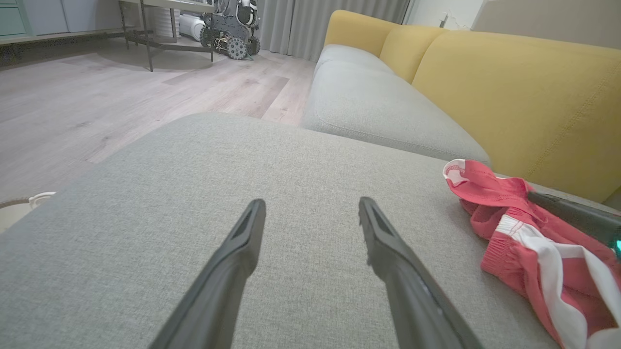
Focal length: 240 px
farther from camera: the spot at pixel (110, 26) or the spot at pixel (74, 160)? The spot at pixel (110, 26).
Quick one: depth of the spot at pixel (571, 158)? 57.3 cm.
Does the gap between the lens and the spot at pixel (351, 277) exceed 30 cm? No.
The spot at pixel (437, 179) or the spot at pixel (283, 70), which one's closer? The spot at pixel (437, 179).
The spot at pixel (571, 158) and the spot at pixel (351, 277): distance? 74.6 cm.
